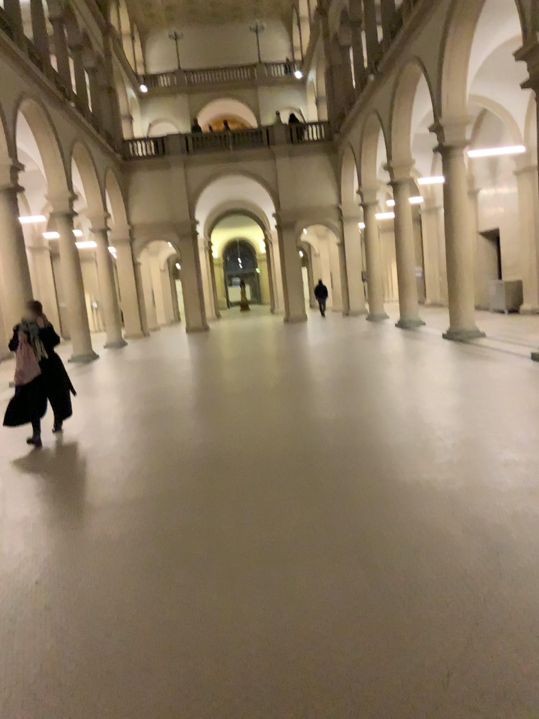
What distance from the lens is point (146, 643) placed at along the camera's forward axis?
2773 millimetres

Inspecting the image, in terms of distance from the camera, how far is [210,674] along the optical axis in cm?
250

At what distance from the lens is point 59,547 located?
3967mm

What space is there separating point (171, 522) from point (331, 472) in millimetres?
1443

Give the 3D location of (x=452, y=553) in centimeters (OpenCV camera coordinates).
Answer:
(104, 114, 337)

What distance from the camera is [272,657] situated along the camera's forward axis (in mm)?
2574

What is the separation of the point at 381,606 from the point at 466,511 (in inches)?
51.1

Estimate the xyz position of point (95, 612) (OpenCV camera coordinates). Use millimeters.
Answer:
(-894, 1349, 3088)

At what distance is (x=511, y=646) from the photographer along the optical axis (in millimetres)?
2508

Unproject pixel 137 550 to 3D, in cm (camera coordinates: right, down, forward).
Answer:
(-83, 127, 380)

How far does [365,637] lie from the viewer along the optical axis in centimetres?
266

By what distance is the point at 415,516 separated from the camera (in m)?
3.91

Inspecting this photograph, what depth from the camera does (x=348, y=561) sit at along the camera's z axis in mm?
3377

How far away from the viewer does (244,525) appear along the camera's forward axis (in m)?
4.04
